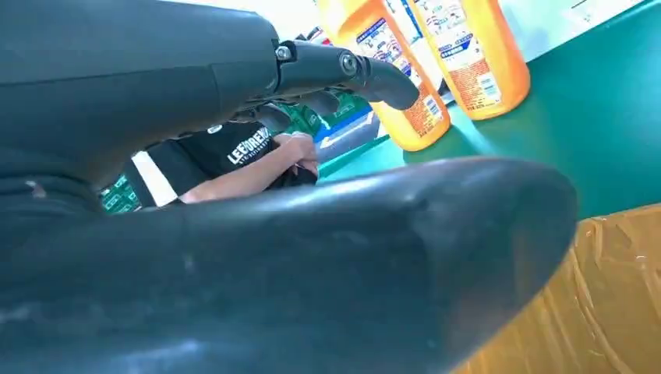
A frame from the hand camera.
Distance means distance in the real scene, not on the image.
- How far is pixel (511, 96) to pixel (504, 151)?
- Approximately 8.5 centimeters
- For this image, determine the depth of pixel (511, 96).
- Approximately 41.7 centimeters
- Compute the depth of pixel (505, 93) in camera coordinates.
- Approximately 41.5 centimeters
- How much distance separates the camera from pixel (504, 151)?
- Approximately 38.2 centimeters
